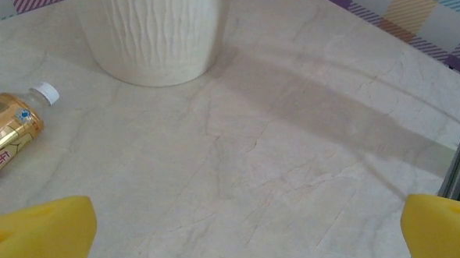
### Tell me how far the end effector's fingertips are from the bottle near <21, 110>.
Approximately 36.7 centimeters.

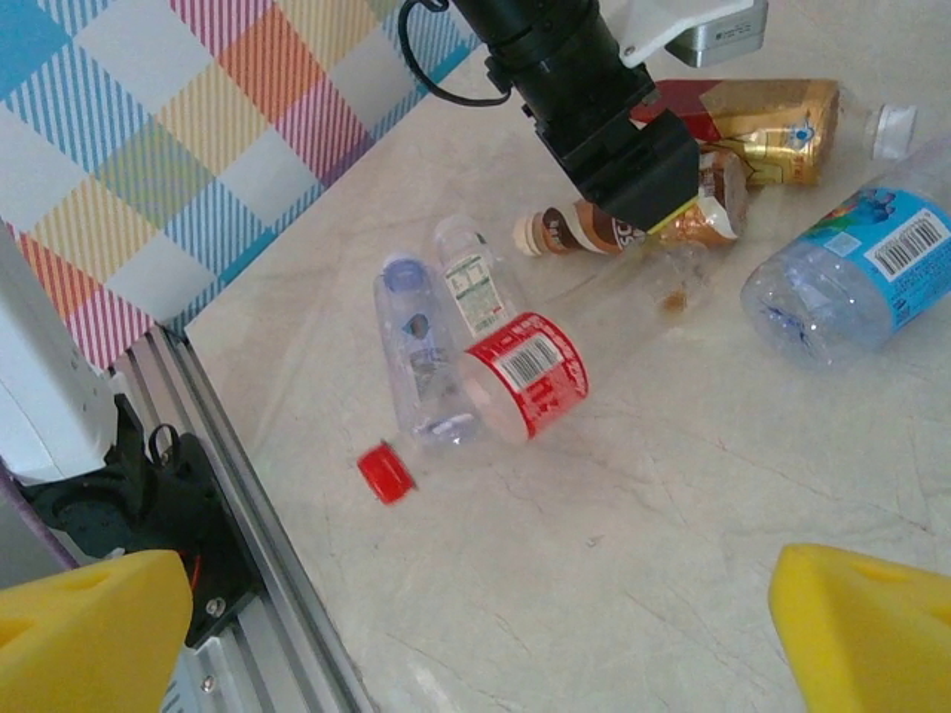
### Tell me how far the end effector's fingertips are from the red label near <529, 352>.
Approximately 21.8 centimeters.

